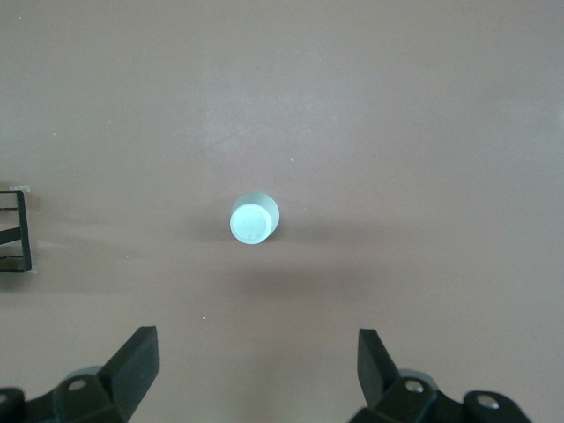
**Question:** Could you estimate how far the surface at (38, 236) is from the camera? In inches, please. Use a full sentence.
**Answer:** The range from the camera to the surface at (38, 236) is 21.5 inches.

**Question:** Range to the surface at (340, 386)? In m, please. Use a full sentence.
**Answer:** Relative to the camera, the surface at (340, 386) sits at a depth of 0.587 meters.

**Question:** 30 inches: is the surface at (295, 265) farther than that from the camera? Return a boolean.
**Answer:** False

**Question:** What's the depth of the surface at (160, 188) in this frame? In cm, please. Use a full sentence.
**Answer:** The range from the camera to the surface at (160, 188) is 53.6 centimeters.

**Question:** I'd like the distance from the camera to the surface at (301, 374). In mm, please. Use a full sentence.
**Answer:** From the viewpoint of this photo, the surface at (301, 374) is 584 millimeters away.

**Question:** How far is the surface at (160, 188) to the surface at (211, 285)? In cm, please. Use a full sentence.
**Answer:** The surface at (160, 188) and the surface at (211, 285) are 17.6 centimeters apart.

